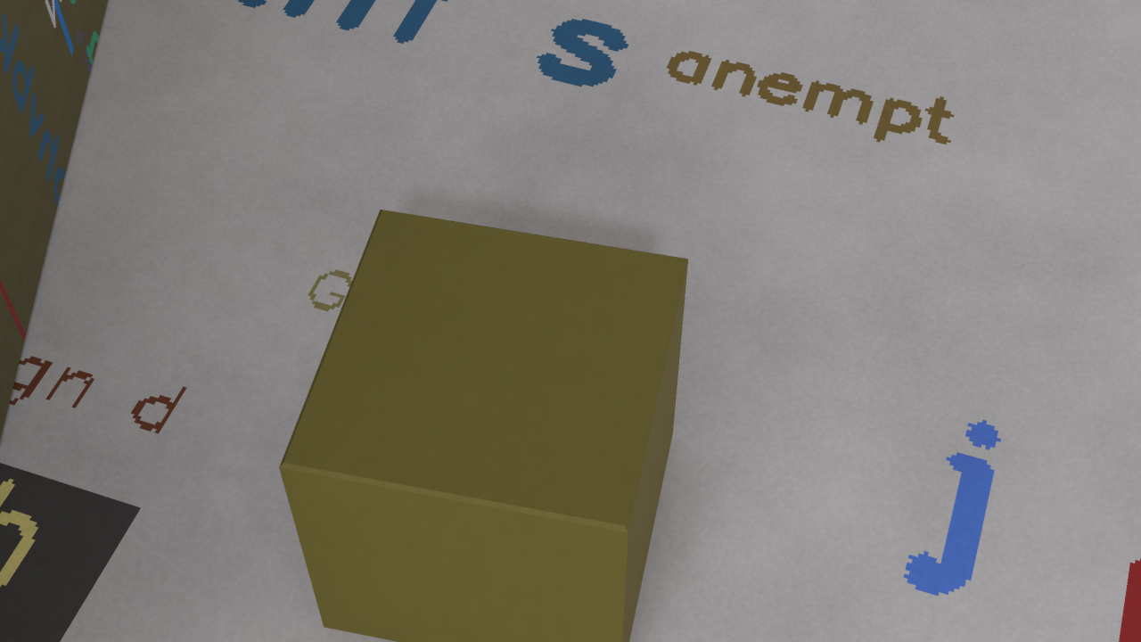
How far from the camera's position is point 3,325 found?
0.246m

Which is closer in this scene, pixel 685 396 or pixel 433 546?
pixel 433 546

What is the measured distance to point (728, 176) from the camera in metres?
0.280

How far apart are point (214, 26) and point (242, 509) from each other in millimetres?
113

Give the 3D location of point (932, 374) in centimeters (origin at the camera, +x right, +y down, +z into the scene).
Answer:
(5.9, 0.9, 25.3)

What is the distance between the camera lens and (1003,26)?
30.5 cm

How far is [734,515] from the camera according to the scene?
236 millimetres

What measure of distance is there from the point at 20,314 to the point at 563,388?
10.7 centimetres

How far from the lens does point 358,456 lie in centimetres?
19.1

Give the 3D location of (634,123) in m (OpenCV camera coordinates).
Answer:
(0.012, -0.037, 0.288)

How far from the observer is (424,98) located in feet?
0.960

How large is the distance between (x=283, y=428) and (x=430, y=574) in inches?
2.08

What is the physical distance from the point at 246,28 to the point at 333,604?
13.5 cm

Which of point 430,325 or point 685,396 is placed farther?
point 685,396

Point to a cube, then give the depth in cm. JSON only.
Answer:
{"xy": [488, 436], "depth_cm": 19.3}

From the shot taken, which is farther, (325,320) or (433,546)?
(325,320)

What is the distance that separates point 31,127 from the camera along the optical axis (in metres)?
0.262

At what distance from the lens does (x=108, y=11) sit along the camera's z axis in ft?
1.012
